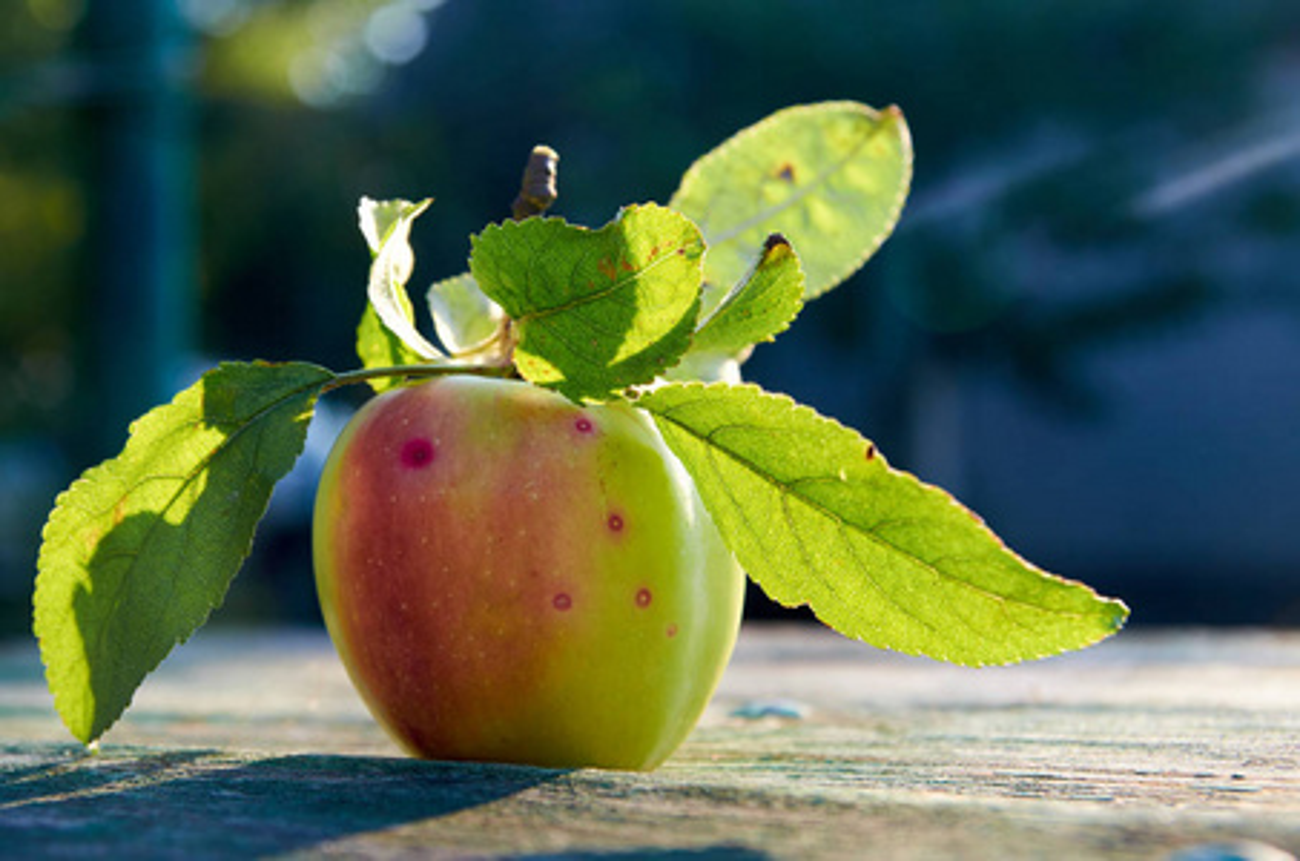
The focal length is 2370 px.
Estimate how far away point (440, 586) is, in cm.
38.9
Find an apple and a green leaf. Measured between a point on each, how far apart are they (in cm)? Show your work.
Apple: at (520, 578), depth ≈ 38.7 cm
Green leaf: at (868, 535), depth ≈ 37.0 cm
Offset in the image plane ≈ 5.6 cm
Depth offset = 38.7 − 37.0 = 1.7 cm
Distance = √(offset in the image plane² + depth offset²) = √(5.6² + 1.7²) = 5.9 cm
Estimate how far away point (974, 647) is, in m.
0.36
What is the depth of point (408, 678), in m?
0.40
